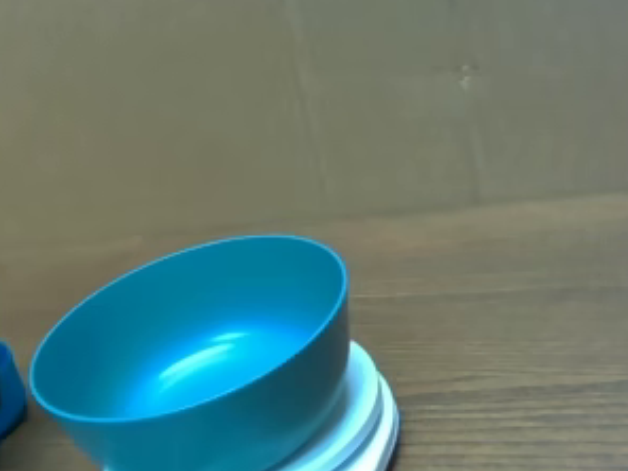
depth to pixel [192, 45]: 671 mm
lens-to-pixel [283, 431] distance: 301 mm
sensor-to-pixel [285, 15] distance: 629 mm
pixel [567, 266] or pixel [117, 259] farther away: Pixel [117, 259]
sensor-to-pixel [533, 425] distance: 366 mm
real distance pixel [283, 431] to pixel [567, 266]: 289 mm
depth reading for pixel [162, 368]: 413 mm
